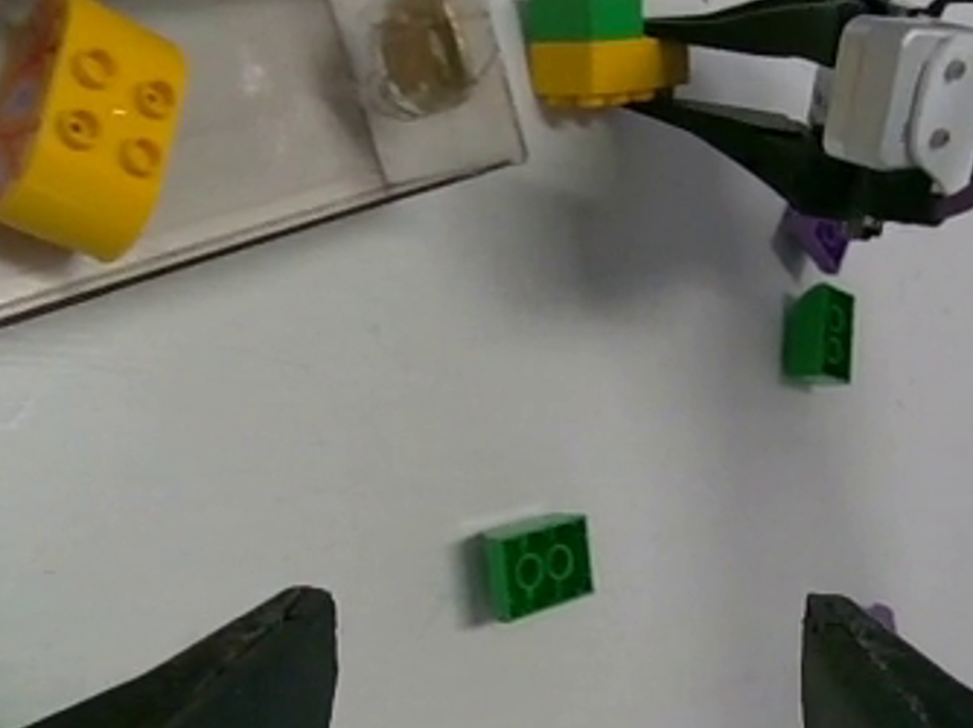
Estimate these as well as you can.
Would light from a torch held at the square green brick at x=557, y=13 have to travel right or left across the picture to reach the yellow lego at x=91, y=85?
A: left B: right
A
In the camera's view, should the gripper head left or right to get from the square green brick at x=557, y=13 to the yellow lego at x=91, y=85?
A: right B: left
B
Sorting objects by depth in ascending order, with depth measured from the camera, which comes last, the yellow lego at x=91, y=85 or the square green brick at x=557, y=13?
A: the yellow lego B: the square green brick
B
